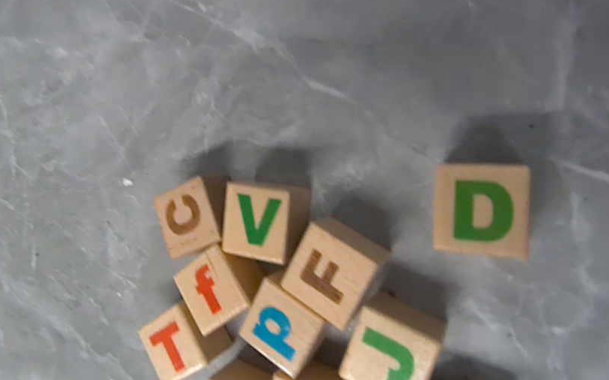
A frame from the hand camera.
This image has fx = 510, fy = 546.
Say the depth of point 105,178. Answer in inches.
11 in.
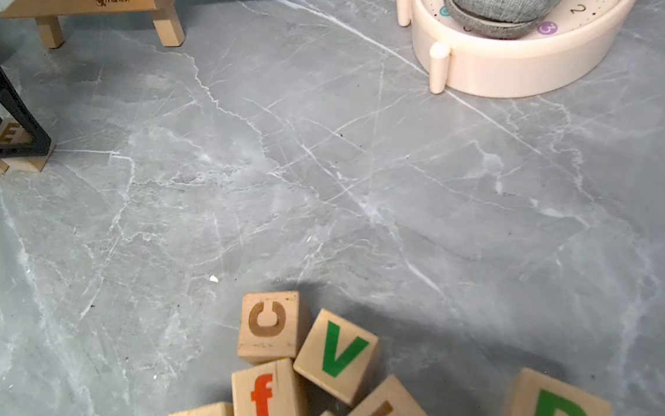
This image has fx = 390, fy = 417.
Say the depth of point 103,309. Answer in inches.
9 in.
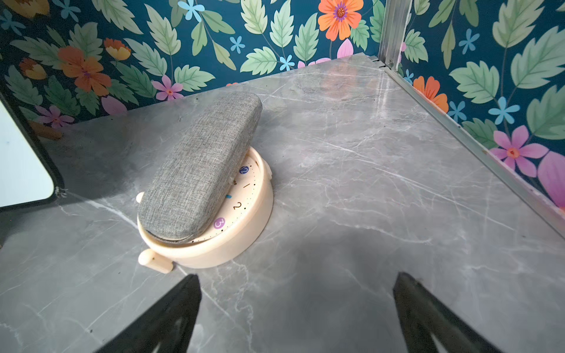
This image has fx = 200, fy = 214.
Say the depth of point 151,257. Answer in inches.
7 in.
